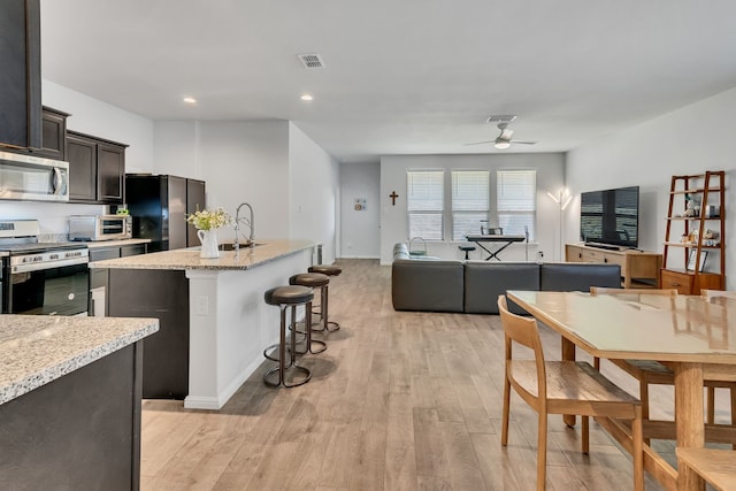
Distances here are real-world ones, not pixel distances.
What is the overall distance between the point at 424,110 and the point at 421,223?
13.9 ft

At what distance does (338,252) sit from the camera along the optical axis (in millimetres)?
11125

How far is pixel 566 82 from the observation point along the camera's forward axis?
167 inches

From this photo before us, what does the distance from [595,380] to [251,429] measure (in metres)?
1.86

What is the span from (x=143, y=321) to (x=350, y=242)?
32.9 ft

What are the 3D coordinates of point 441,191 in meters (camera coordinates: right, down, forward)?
(1.79, -1.33, 9.27)

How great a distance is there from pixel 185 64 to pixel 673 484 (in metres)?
4.67

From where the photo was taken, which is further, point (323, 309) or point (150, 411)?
point (323, 309)

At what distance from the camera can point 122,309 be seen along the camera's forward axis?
8.50ft

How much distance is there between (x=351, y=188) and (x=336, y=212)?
35.8 inches

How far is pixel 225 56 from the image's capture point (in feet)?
11.9

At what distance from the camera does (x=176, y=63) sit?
149 inches

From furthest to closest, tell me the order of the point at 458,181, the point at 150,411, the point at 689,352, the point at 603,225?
the point at 458,181
the point at 603,225
the point at 150,411
the point at 689,352

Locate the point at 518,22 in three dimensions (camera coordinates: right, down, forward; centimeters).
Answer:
(117, -174, 295)

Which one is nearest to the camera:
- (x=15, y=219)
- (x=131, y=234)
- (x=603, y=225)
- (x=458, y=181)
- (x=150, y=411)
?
(x=150, y=411)

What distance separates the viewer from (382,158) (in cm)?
930

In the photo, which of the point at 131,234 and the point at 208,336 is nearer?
the point at 208,336

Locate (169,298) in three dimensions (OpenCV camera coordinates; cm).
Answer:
(-134, 36, 255)

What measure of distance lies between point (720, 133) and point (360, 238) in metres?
8.01

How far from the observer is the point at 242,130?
6000 millimetres

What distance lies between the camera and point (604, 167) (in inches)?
286

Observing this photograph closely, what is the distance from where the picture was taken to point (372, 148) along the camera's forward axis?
8.45 metres

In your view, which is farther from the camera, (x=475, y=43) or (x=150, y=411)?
(x=475, y=43)
